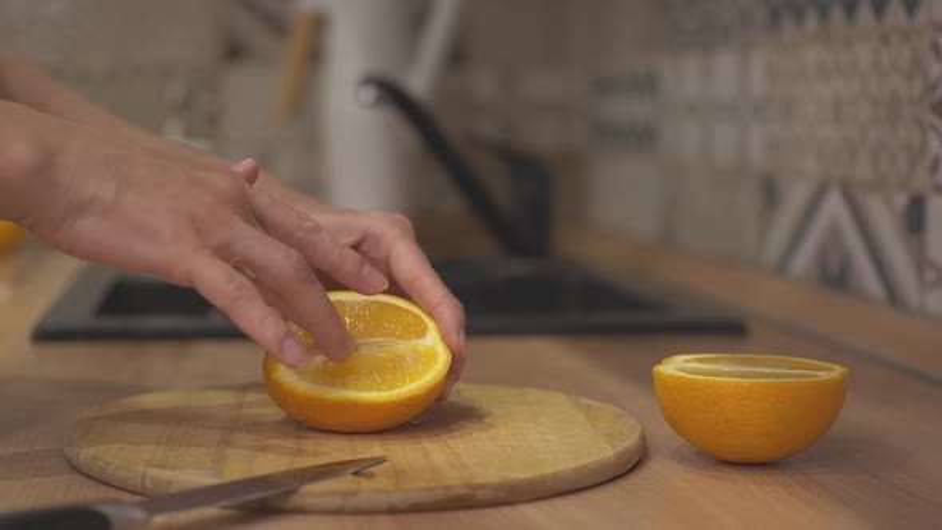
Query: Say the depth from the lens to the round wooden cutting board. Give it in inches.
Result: Around 33.5 in.
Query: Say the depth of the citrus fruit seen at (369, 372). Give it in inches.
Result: Around 35.4 in.
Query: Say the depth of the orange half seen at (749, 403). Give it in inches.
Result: Around 32.6 in.
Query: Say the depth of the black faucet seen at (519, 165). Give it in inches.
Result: Around 63.3 in.
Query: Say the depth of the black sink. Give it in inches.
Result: Around 58.2 in.
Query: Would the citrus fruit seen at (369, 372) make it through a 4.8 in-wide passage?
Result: Yes.
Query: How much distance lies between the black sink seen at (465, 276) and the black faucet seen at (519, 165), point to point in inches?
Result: Around 6.4 in.
